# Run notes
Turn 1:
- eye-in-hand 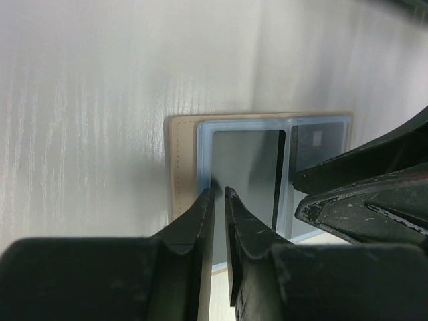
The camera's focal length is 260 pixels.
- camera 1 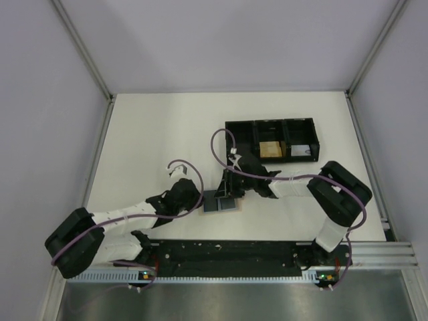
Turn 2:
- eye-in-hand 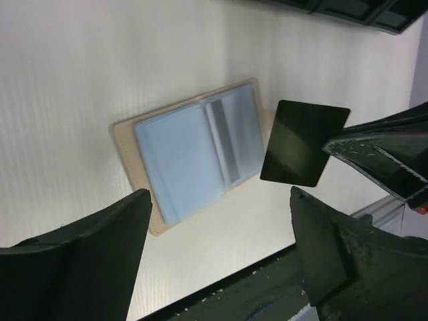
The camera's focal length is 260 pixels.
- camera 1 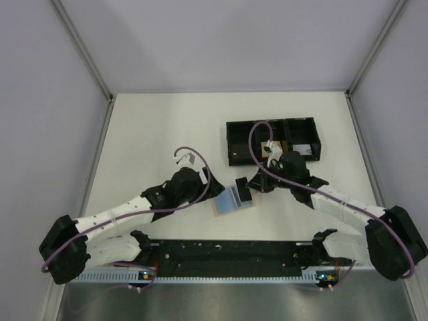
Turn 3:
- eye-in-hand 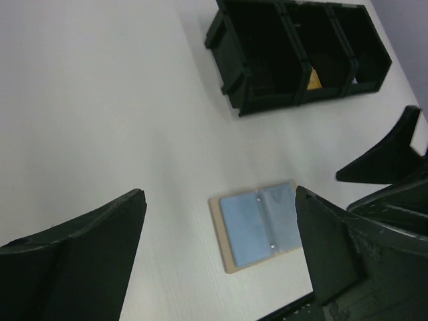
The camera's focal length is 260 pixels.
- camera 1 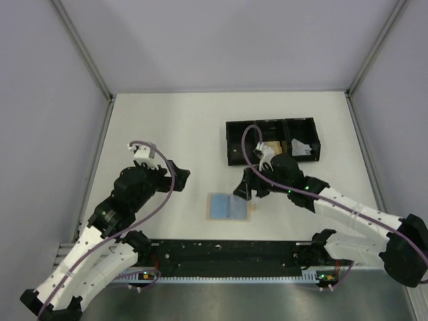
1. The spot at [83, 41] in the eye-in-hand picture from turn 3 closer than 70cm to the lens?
Yes.
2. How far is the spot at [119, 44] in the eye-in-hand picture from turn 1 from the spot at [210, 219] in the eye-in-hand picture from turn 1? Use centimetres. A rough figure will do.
9cm.
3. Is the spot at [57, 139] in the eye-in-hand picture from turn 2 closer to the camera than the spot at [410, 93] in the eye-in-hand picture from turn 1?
Yes.
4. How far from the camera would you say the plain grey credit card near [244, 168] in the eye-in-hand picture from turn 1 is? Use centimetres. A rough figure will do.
17cm.
